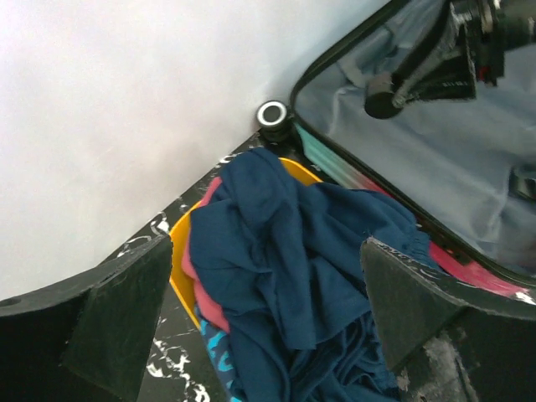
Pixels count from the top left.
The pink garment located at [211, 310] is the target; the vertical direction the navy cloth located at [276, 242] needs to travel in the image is down.
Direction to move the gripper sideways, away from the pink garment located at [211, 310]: right.
